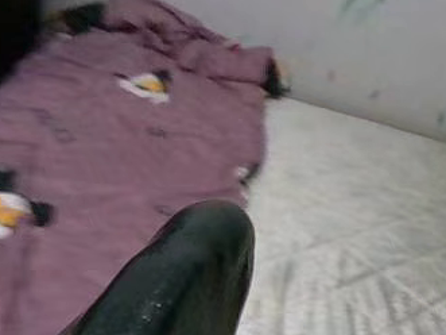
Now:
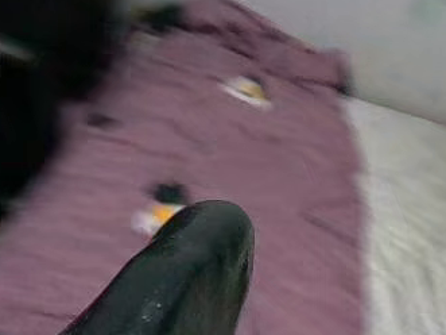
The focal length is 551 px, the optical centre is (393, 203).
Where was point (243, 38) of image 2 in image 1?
[163, 37]
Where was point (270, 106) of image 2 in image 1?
[166, 99]
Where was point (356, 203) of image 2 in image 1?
[231, 195]
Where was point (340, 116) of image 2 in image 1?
[255, 113]
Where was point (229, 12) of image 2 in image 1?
[152, 12]
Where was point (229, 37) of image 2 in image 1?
[149, 35]
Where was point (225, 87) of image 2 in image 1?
[123, 81]
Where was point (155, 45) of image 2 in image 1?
[63, 42]
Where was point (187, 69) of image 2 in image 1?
[87, 65]
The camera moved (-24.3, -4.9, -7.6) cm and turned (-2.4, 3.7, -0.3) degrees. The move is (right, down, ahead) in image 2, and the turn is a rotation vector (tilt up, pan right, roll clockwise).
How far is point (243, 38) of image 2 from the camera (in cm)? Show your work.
Match in image 1: (163, 37)
Lens distortion: small
With the camera's turn undone = (163, 37) rotated by (2.4, -3.7, 0.3) degrees = (117, 5)
Parallax in x = 117 − 243 = -126 px
Pixels from centre = 117 − 393 = -276 px
Depth = (focal length × move right − pixels from centre × move ahead) ÷ parallax = (551 × (-24.3) − (-276) × (-7.6)) ÷ (-126) = (-13389.3 − 2097.6) ÷ (-126) = -15486.9 ÷ (-126) = 122.9 cm
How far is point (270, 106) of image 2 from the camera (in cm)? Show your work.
Match in image 1: (166, 99)
Lens distortion: small
With the camera's turn undone = (166, 99) rotated by (2.4, -3.7, 0.3) degrees = (122, 70)
Parallax in x = 122 − 270 = -148 px
Pixels from centre = 122 − 393 = -271 px
Depth = (focal length × move right − pixels from centre × move ahead) ÷ parallax = (551 × (-24.3) − (-271) × (-7.6)) ÷ (-148) = (-13389.3 − 2059.6) ÷ (-148) = -15448.9 ÷ (-148) = 104.4 cm
